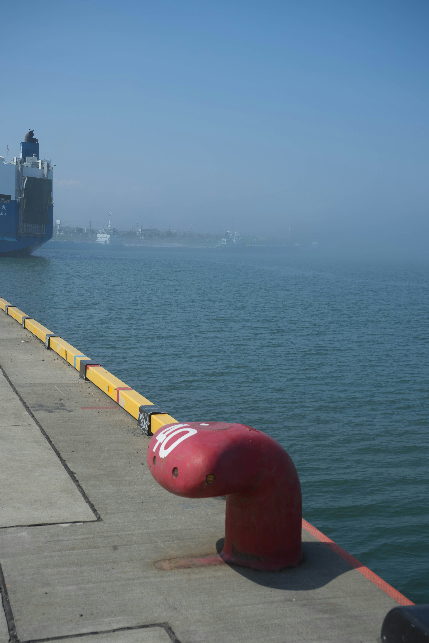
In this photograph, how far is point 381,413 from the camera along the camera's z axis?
1334 cm

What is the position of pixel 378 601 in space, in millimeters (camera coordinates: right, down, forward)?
(1109, 1897, 3805)

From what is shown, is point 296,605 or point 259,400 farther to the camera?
point 259,400

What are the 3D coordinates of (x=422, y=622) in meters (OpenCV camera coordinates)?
(1.08, 1.56, 2.92)

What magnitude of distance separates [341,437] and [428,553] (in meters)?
4.12

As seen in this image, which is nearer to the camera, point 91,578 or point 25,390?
point 91,578

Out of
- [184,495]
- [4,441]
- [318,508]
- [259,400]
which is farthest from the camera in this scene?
[259,400]

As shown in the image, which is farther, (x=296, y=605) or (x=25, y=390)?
(x=25, y=390)

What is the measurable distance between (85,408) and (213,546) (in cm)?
421

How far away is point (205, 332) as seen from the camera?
24.5m

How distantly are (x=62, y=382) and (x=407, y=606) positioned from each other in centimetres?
757

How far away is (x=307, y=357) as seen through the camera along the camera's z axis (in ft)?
64.4

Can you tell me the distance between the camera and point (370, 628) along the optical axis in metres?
3.49

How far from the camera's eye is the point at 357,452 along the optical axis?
10812 mm

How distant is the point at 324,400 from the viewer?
1416 cm

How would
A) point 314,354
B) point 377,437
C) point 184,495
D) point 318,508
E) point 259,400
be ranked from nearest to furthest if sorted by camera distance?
point 184,495 < point 318,508 < point 377,437 < point 259,400 < point 314,354

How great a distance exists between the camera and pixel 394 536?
7.87m

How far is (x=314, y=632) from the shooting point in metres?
3.42

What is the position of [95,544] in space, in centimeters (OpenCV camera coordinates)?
(-92, 173, 436)

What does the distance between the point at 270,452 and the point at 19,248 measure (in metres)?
75.6

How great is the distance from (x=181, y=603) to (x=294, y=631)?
0.74m

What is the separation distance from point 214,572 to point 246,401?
9.81 metres

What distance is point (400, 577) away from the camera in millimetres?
6867
